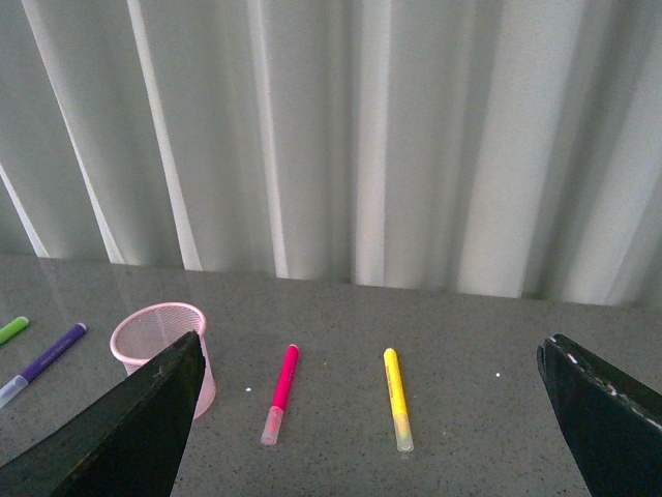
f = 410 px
> What translation, sideways and vertical only, points the jaws at the pink pen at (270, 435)?
1. left by 0.070 m, down by 0.297 m 2. right by 0.070 m, up by 0.297 m 3. right by 0.070 m, down by 0.297 m 4. left by 0.070 m, up by 0.297 m
1.
> Compute the lateral displacement of the cup from the center of the fingertips.
1. right by 0.202 m 2. left by 0.202 m
2.
> Please estimate how far the pink pen lies ahead of the gripper tips along its pointing axis.
1. 0.361 m 2. 0.683 m 3. 0.101 m 4. 0.191 m
4.
